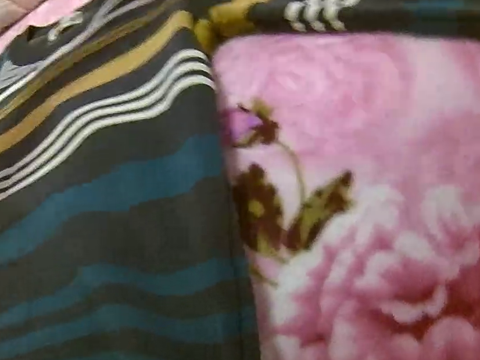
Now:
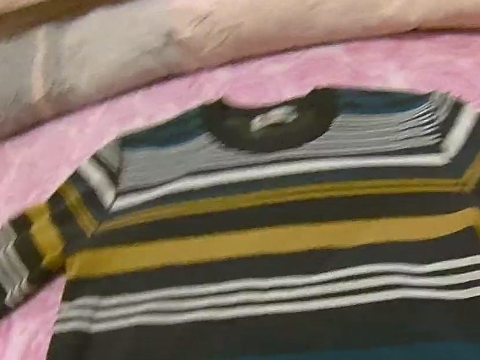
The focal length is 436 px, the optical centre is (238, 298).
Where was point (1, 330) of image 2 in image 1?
out of view
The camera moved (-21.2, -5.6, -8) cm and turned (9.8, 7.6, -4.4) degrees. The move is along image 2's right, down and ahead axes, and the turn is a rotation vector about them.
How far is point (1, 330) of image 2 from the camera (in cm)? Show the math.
Same point in image 1: out of view, so can't triangulate
Depth ≈ 46.5 cm
